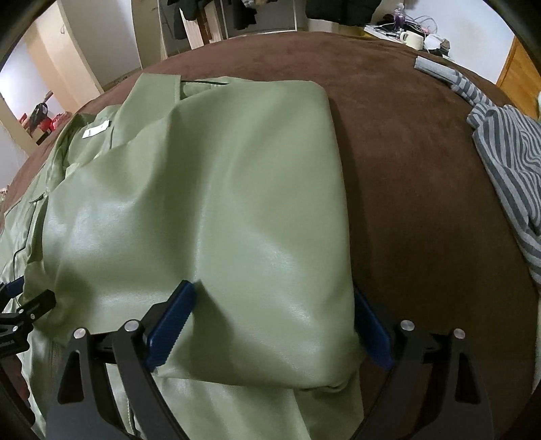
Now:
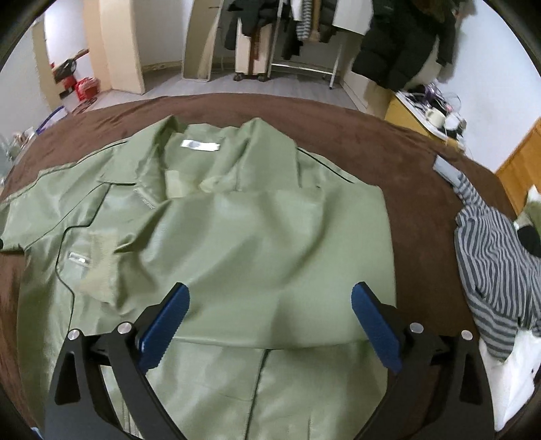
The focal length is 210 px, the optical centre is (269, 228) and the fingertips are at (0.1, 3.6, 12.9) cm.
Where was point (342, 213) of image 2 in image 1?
[227, 120]
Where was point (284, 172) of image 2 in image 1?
[160, 112]
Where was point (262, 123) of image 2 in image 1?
[146, 75]
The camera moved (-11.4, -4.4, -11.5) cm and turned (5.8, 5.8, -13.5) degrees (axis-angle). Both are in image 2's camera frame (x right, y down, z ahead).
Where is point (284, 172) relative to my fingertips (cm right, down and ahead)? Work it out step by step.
In image 1: (160, 112)
Lens distortion: too large to triangulate
Estimated depth ~ 28.0 cm
Right of the camera ~ 2.0 cm
Down from the camera ~ -7.7 cm
Offset = (right, down, depth) - fingertips = (2.0, -7.7, 28.0) - (0.1, 3.6, 12.9) = (1.9, -11.3, 15.1) cm
If I closed now, would that point be between the fingertips? no
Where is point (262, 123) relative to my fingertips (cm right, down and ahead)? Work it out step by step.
In image 1: (146, 75)
Lens distortion: too large to triangulate
Estimated depth ~ 29.6 cm
Right of the camera ~ -1.2 cm
Down from the camera ~ -16.2 cm
Offset = (right, down, depth) - fingertips = (-1.2, -16.2, 29.6) - (0.1, 3.6, 12.9) = (-1.3, -19.8, 16.7) cm
If I closed now, would that point be between the fingertips? no
